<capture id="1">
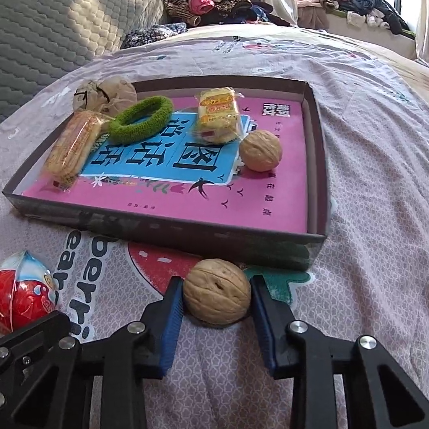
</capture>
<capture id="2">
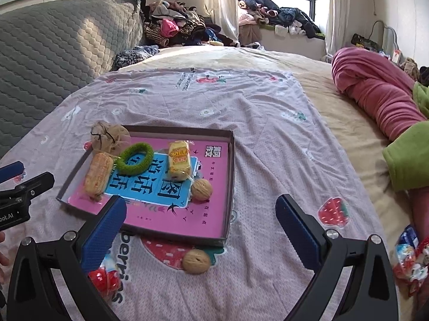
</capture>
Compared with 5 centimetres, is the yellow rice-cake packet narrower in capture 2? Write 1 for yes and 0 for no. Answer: 1
